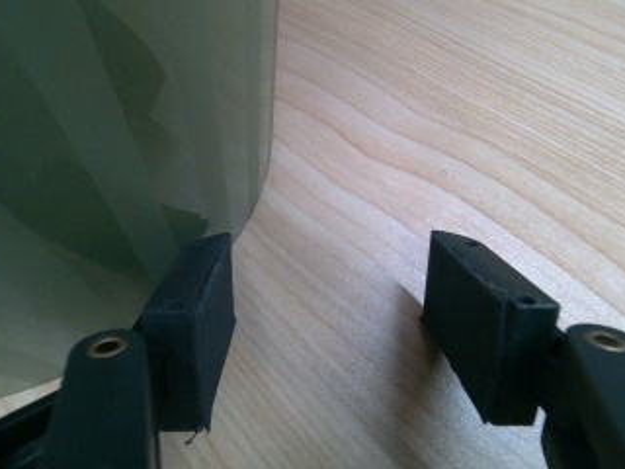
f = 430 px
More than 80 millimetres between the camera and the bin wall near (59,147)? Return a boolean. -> False
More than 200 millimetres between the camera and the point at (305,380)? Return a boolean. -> False
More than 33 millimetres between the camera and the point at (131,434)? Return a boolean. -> True
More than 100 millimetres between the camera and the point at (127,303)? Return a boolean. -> False
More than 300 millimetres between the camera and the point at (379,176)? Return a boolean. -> False
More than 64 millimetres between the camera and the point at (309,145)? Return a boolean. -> True
